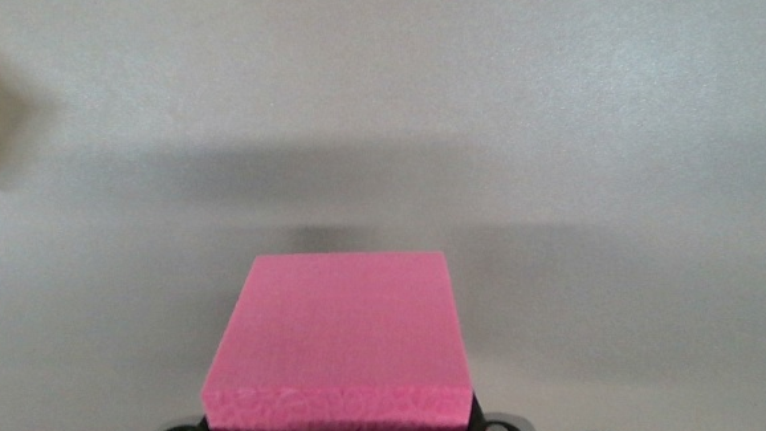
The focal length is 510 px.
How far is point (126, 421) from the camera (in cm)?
29.2
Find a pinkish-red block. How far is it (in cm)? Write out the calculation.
Position in the image: (337, 395)
Opposite edges: (206, 382), (469, 382)
Span in pixels = 469 − 206 = 263 px
Real span ≈ 5.7 cm
Depth = focal length × real span ÷ span in pixels = 510 × 5.7 ÷ 263 = 11.1 cm
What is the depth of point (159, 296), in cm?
27.8
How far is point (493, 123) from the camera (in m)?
0.243
